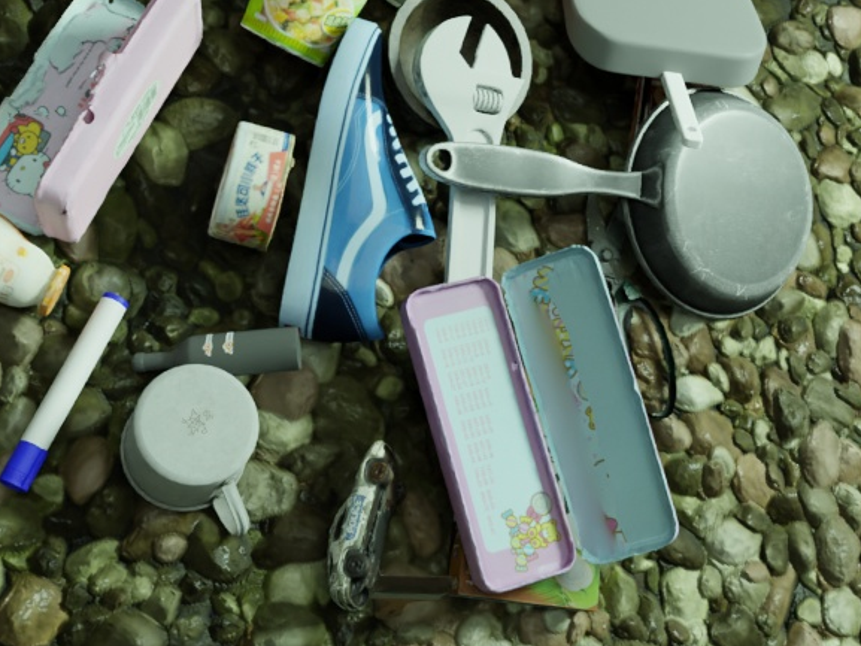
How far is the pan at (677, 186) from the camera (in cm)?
105.6
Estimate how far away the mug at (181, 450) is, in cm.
89.4
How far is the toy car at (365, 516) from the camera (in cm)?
92.3
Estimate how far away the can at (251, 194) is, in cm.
96.8
